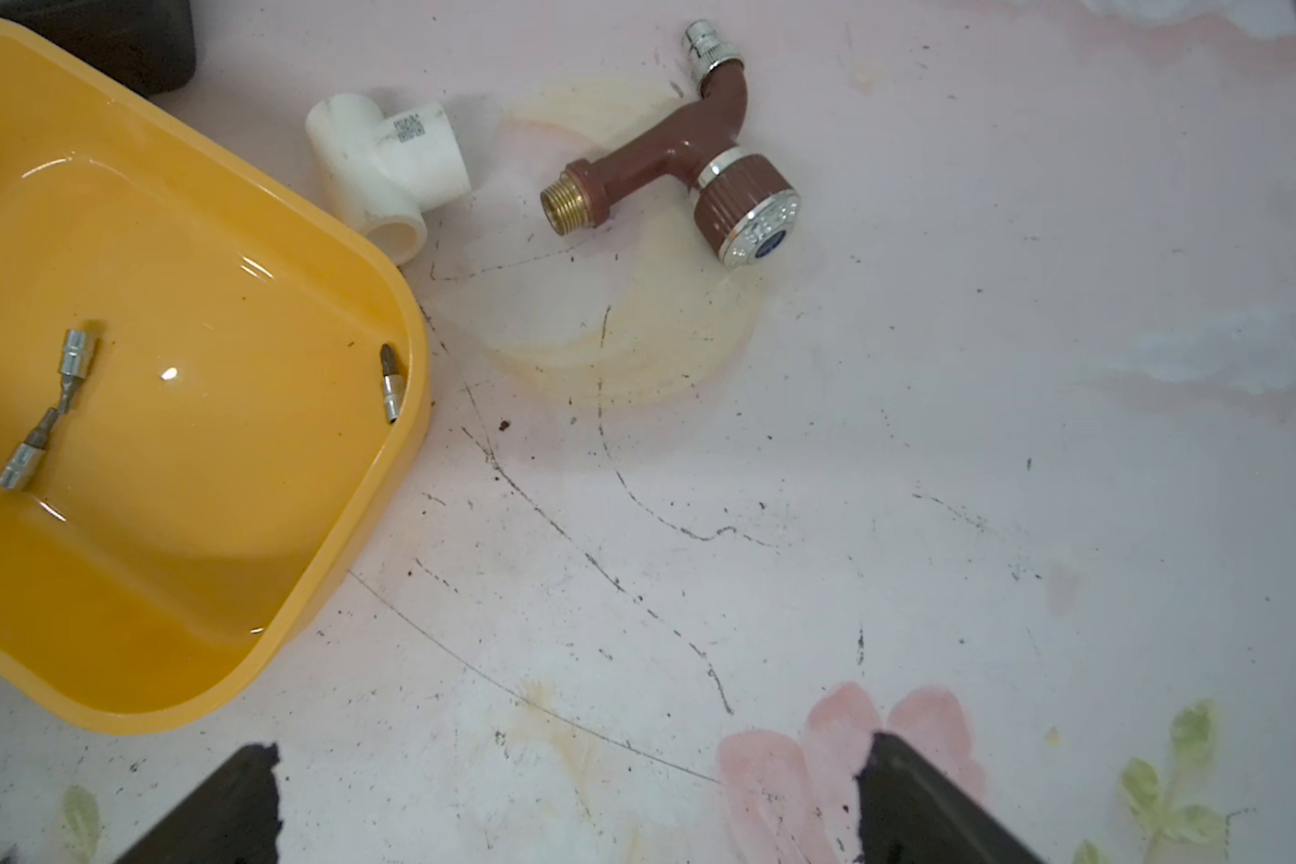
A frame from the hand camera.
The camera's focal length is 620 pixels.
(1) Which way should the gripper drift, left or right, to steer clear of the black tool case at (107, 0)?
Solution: Right.
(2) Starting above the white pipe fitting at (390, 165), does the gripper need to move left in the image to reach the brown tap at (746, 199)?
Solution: No.
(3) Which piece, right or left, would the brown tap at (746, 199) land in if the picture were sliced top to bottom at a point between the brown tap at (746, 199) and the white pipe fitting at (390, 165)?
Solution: Right.
